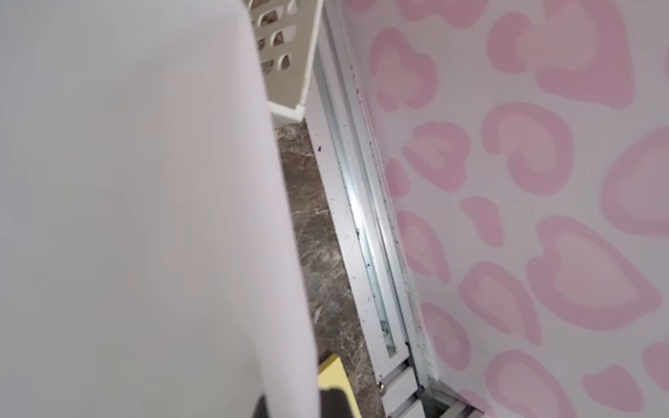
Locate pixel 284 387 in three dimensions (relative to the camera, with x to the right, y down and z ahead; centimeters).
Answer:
(-0.9, 2.7, 8.0)

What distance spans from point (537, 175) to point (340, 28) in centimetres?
17.4

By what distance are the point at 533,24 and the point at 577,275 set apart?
5.85 inches

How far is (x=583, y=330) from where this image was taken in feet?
1.082

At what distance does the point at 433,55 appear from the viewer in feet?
1.055

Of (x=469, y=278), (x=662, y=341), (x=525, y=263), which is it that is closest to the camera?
(x=662, y=341)

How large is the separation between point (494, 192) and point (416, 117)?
2.91 inches

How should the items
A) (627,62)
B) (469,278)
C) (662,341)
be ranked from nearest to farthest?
(627,62) < (662,341) < (469,278)

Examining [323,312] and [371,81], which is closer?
[323,312]

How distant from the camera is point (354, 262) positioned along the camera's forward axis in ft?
1.148

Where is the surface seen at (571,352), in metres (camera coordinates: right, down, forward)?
(0.157, 0.088, 0.344)

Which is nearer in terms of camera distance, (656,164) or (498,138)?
(656,164)

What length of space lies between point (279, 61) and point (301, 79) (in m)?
0.021

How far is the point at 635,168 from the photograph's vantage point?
0.874 feet

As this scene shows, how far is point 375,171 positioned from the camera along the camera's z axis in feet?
1.287

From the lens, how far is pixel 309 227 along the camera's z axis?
300 millimetres

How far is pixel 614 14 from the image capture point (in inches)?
9.48

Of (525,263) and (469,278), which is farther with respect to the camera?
(469,278)

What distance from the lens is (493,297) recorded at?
37.4 centimetres

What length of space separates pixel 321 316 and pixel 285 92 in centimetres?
16.4

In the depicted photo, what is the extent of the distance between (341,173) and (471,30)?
0.123 meters

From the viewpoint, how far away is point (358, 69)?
1.222 feet

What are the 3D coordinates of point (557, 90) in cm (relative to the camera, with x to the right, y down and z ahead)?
(12.6, -6.5, 27.6)
